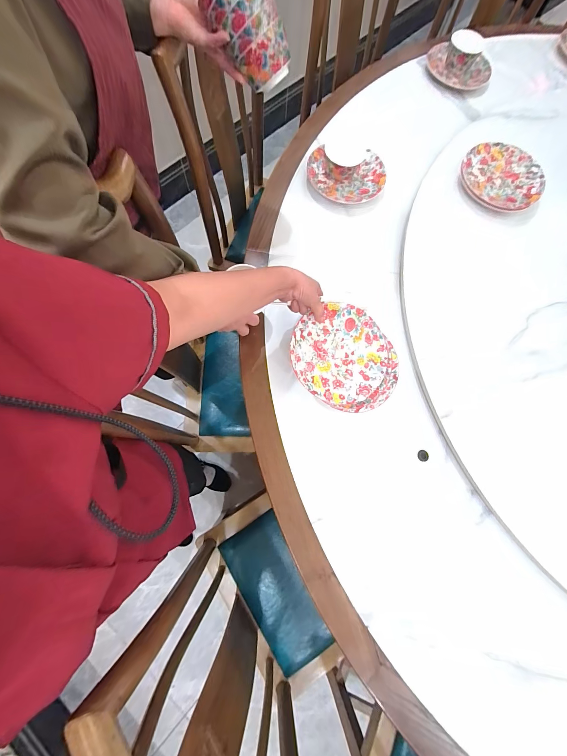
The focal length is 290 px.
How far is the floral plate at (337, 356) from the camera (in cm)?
58.9
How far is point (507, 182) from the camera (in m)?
0.720
